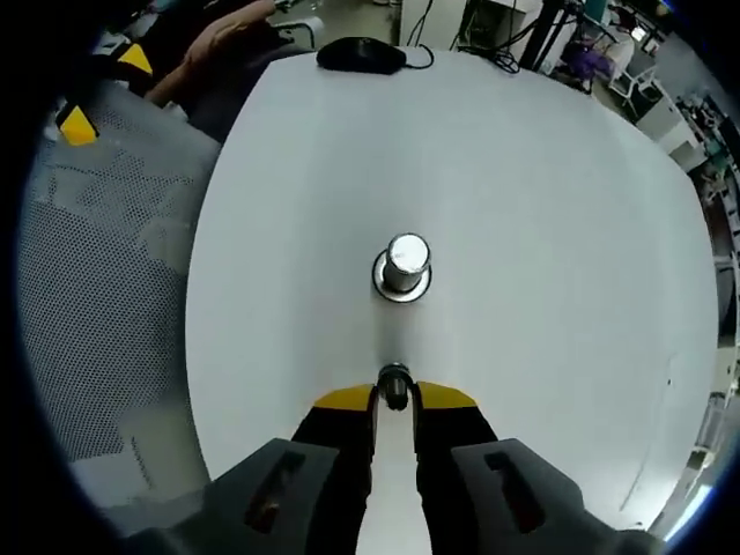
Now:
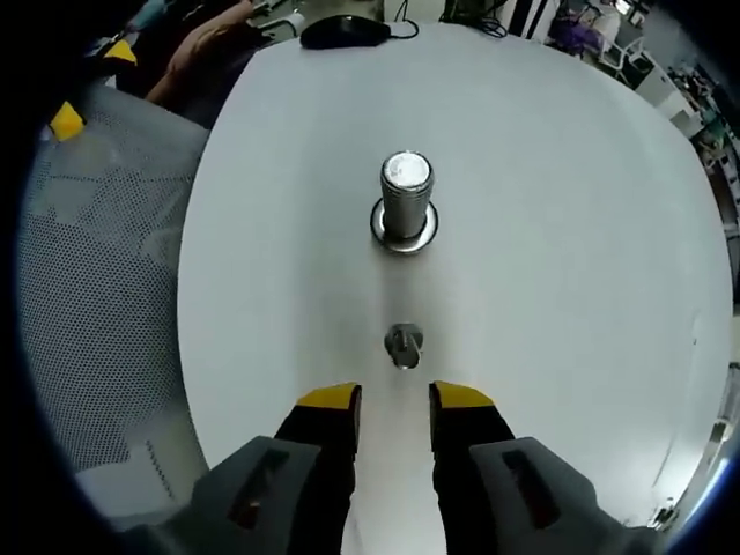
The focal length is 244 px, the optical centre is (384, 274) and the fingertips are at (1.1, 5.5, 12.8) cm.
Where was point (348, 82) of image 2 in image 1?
[361, 112]
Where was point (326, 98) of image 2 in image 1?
[338, 129]
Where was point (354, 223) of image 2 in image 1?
[356, 266]
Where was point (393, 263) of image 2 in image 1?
[389, 309]
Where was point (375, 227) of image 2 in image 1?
[375, 277]
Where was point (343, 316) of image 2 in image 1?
[341, 343]
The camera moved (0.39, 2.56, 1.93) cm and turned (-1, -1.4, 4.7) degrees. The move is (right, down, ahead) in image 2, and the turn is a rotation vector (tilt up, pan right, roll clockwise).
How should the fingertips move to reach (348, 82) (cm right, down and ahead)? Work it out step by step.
Same point in image 1: (361, 112)
Lens distortion: too large to triangulate
Depth: about 17.6 cm
Right of the camera: about -3.4 cm
Down from the camera: about -18.1 cm
Offset = (right, down, depth) - fingertips = (-3.4, -18.1, 17.6) - (1.1, 5.5, 12.8) = (-4.5, -23.6, 4.8) cm
Would the fingertips close on that exact spot? no
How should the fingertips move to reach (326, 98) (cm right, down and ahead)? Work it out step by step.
Same point in image 1: (338, 129)
Lens distortion: too large to triangulate
Depth: about 17.3 cm
Right of the camera: about -5.2 cm
Down from the camera: about -15.8 cm
Offset = (right, down, depth) - fingertips = (-5.2, -15.8, 17.3) - (1.1, 5.5, 12.8) = (-6.3, -21.3, 4.5) cm
Would the fingertips close on that exact spot? no
